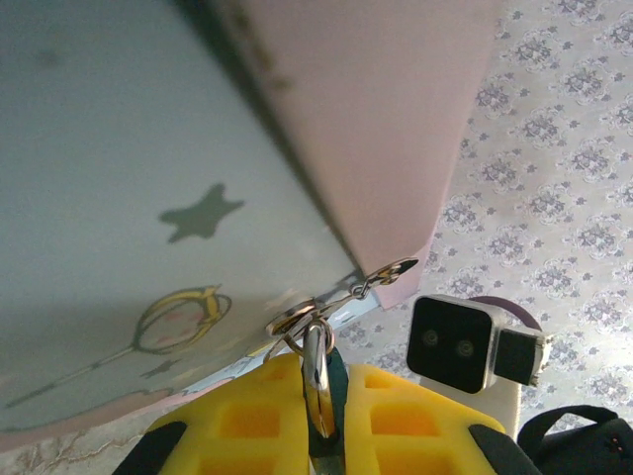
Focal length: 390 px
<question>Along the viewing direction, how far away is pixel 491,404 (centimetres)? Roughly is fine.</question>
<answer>19</answer>
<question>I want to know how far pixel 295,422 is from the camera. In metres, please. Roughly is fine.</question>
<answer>0.06</answer>
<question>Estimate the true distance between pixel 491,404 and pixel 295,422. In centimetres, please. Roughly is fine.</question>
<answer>16</answer>
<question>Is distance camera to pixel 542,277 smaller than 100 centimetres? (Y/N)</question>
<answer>Y</answer>
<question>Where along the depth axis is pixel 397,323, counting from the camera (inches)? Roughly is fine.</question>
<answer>25</answer>
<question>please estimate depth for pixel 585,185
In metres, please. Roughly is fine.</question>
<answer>0.58</answer>
